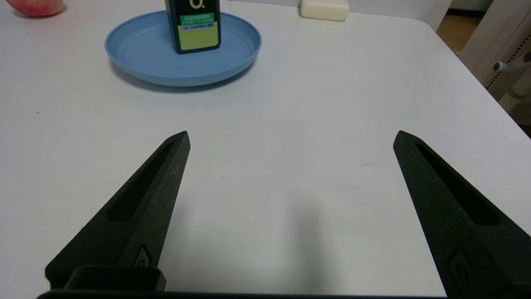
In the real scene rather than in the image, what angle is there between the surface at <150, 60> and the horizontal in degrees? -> 1
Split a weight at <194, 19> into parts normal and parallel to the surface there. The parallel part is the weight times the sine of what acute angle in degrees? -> 87
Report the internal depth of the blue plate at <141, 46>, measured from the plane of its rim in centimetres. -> 2.2
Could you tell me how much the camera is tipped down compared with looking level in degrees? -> 46
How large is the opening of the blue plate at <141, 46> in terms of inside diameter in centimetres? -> 18.8
